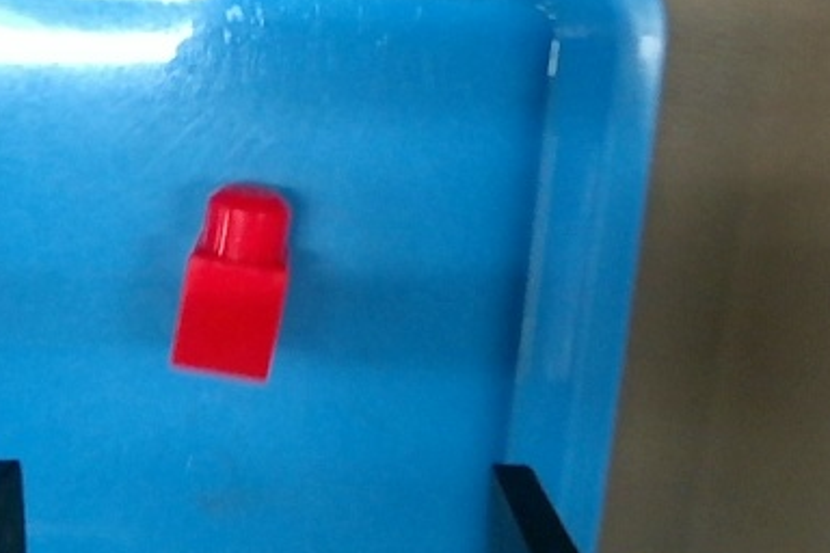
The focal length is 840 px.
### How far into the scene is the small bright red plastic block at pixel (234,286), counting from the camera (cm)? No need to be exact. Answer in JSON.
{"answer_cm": 26}

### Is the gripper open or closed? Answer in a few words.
The gripper is open.

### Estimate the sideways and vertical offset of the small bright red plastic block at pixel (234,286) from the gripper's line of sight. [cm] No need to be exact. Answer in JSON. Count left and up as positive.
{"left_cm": 1, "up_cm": 3}

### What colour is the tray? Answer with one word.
Blue

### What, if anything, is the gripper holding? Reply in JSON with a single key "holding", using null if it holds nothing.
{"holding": null}

